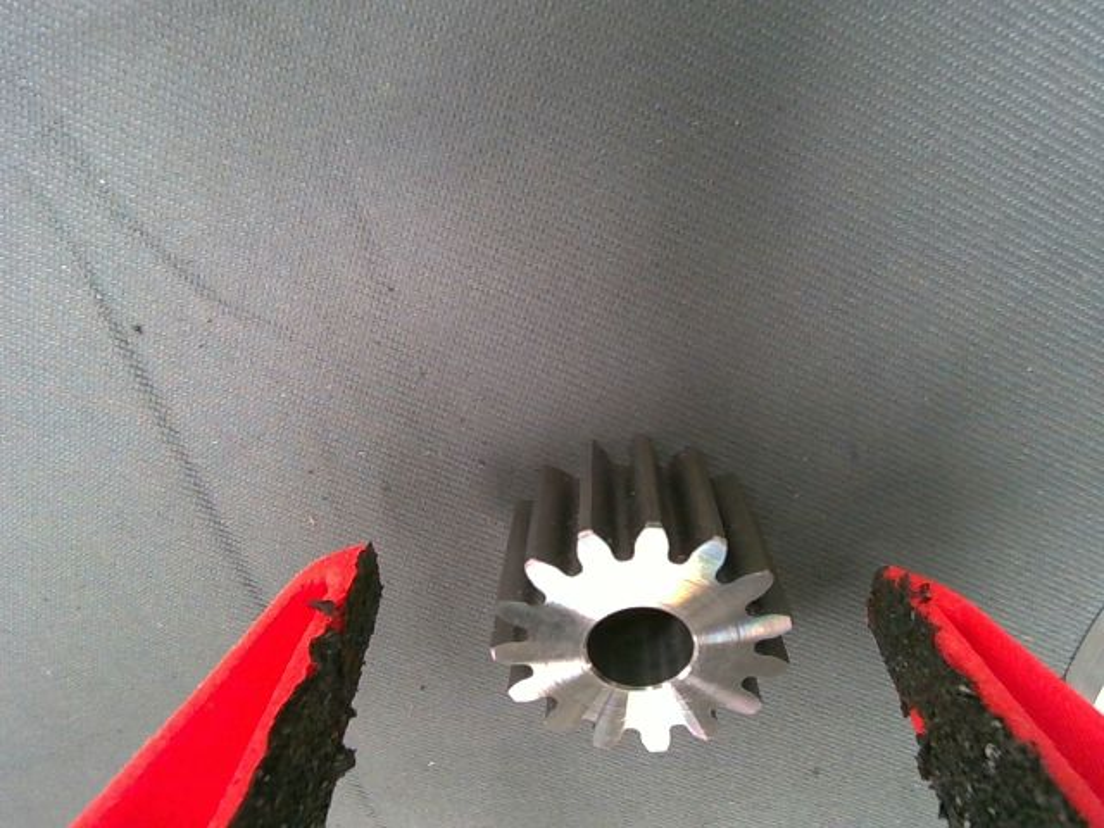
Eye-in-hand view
**Set the gripper width for the gear: how wide is it in cm?**
4.0 cm

**What's the distance from my viewpoint to the gear in cm?**
8.8 cm

